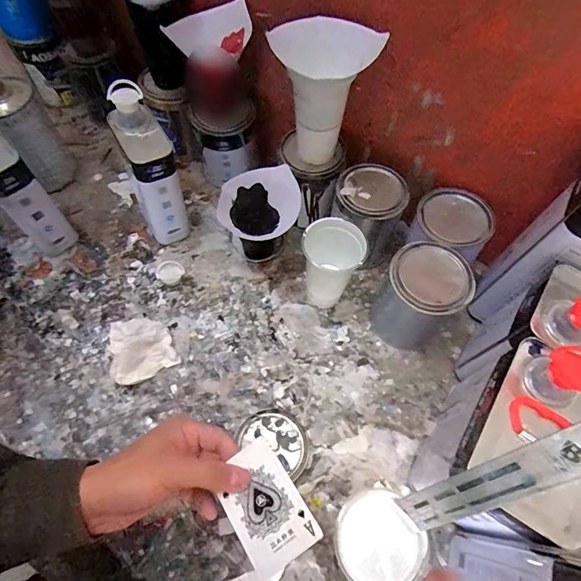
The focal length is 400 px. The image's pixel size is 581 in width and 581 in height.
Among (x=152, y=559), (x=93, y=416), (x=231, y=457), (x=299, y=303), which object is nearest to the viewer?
(x=231, y=457)

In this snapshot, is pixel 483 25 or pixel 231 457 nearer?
pixel 231 457

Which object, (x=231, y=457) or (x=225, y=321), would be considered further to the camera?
(x=225, y=321)

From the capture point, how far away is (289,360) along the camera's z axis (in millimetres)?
579

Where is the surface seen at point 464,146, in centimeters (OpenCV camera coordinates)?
(23.1, -19.1, 52.7)

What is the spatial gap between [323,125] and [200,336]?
339mm

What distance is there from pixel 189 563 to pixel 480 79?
0.65m

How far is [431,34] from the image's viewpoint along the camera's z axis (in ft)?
1.44

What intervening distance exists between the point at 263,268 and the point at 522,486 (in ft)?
1.50

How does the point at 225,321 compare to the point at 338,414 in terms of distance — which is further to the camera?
the point at 225,321

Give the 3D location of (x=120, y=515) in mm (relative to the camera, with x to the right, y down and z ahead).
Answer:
(-127, 168, 297)

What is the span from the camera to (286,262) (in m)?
0.66

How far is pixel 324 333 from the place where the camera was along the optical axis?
60.0 cm

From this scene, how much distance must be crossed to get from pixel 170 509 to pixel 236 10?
648 millimetres

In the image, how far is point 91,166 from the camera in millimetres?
747

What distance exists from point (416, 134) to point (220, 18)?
315mm

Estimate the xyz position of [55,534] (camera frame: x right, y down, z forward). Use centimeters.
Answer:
(-17.3, 18.0, 29.3)

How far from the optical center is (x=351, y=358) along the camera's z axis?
58.6 centimetres

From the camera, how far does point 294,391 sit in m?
0.56

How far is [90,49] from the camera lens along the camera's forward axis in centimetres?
64.7

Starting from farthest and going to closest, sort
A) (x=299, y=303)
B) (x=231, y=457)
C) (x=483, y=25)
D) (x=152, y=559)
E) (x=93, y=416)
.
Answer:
(x=299, y=303), (x=93, y=416), (x=152, y=559), (x=483, y=25), (x=231, y=457)

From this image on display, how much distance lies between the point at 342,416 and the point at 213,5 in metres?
0.57

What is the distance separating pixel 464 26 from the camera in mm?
409
